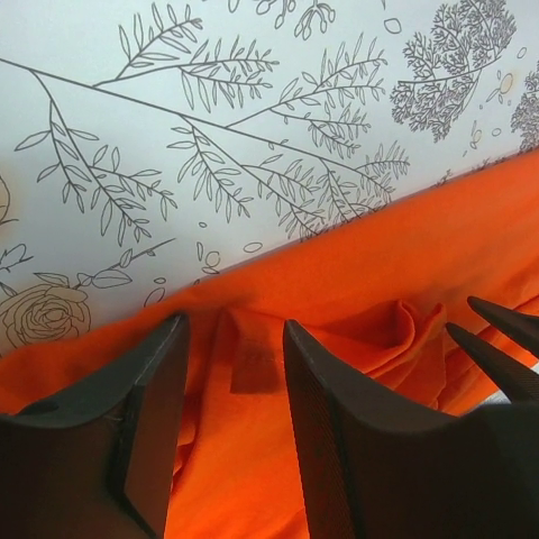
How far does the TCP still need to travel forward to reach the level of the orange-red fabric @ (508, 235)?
0.100 m.
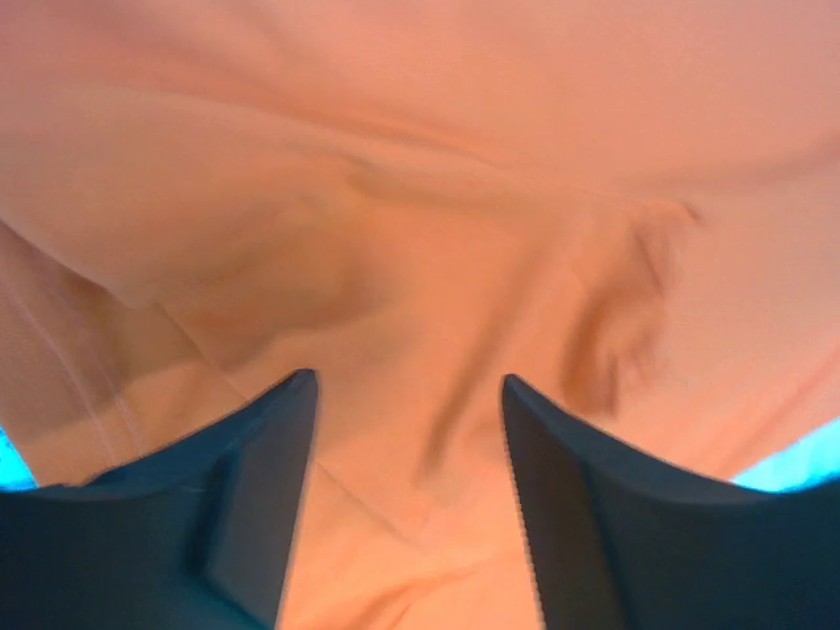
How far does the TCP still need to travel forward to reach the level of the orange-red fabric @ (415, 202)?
0.055 m.
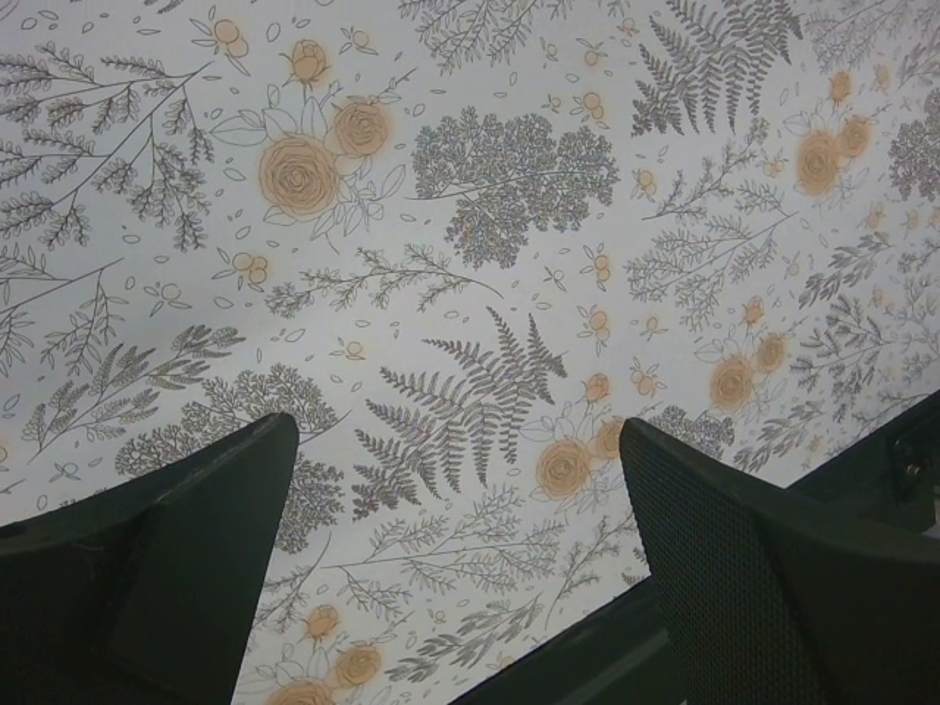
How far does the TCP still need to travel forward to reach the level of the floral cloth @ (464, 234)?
0.181 m.
